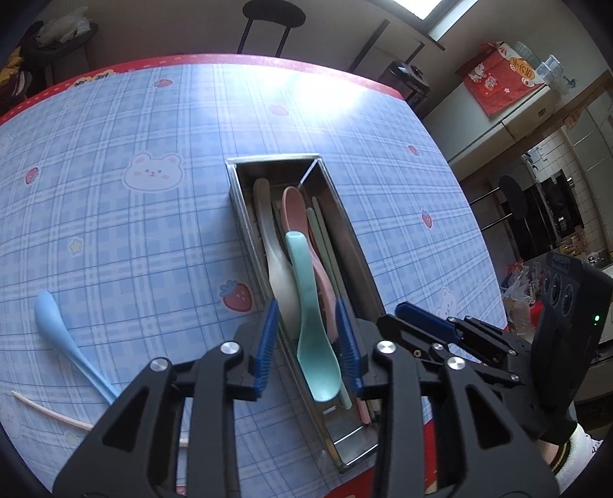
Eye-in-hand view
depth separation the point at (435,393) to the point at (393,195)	10 in
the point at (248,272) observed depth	8 in
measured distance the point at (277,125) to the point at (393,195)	7 in
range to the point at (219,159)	9 in
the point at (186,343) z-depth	6 in
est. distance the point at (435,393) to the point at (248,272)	7 in
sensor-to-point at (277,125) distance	11 in
